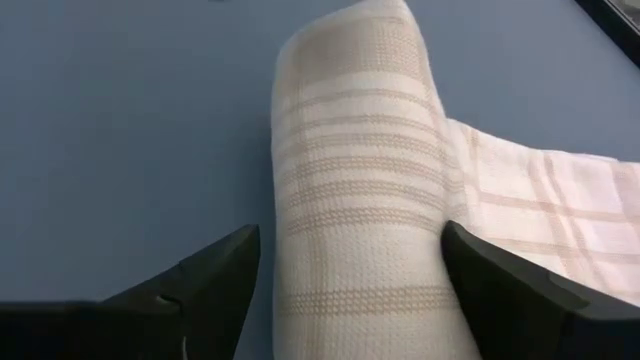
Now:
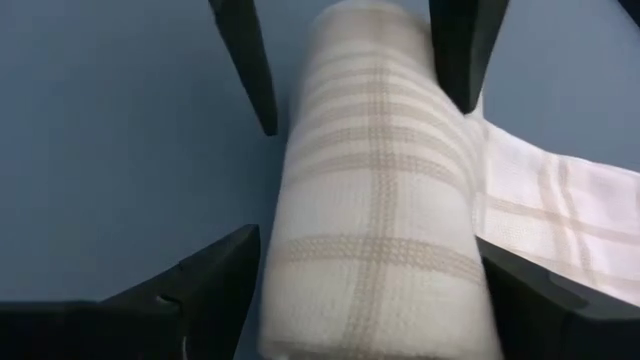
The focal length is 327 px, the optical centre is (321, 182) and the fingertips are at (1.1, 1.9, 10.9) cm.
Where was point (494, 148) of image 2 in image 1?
[482, 150]
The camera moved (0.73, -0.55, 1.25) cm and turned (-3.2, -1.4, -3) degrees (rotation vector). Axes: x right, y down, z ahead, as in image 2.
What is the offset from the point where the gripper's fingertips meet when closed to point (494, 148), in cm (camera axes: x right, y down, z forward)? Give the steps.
In image 1: (482, 150)
Lens distortion: small
With the camera's turn undone = (482, 150) rotated by (3.2, 1.4, 3) degrees = (495, 140)
Parallax in y = 140 - 148 = -8 px, too small to triangulate
Depth ≈ 17.2 cm
Right of the camera = (x - centre x) · depth / focal length = (494 - 321) · 17.2 / 327 = 9.1 cm
Down from the camera = (y - centre y) · depth / focal length = (148 - 182) · 17.2 / 327 = -1.8 cm
Offset = (right, down, depth) - fingertips = (9.1, -1.8, 17.2) - (1.1, 1.9, 10.9) = (8.0, -3.7, 6.3) cm
Would the fingertips close on that exact spot? no
